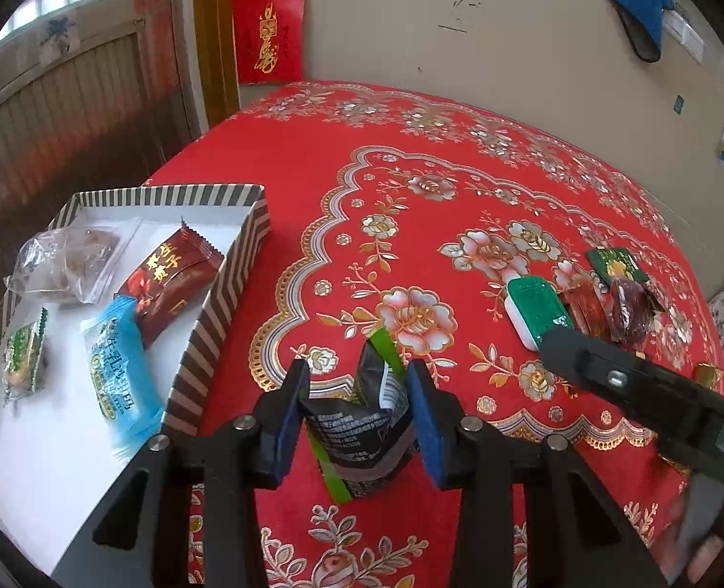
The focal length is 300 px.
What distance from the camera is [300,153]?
0.920 feet

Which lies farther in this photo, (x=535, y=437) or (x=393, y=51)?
(x=393, y=51)

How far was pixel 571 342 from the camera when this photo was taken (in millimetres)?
91

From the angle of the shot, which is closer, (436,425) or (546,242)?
(436,425)

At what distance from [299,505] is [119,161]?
573mm

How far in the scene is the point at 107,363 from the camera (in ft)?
0.347

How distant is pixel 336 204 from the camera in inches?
9.06

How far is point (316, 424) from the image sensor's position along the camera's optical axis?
9.4 centimetres

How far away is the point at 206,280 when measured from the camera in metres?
0.152

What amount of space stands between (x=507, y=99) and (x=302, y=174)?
48.1 cm

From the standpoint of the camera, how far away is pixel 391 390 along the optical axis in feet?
0.332

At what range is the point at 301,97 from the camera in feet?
1.332

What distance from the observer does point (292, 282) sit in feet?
0.593

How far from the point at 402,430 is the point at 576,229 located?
29.5cm

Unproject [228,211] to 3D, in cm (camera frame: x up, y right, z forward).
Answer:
(5.9, -9.4, 18.9)

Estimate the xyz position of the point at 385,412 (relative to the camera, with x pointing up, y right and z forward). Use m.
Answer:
(-0.040, 0.008, 0.094)

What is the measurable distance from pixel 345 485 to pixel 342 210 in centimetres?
18.9

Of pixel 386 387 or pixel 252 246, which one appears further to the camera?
pixel 252 246

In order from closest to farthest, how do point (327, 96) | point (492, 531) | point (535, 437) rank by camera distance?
1. point (492, 531)
2. point (535, 437)
3. point (327, 96)

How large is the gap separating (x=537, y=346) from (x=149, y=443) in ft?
0.608

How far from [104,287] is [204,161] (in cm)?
18.9

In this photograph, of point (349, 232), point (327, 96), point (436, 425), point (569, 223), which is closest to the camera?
point (436, 425)

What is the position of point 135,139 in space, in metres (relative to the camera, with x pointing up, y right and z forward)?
(0.284, -0.413, 0.364)
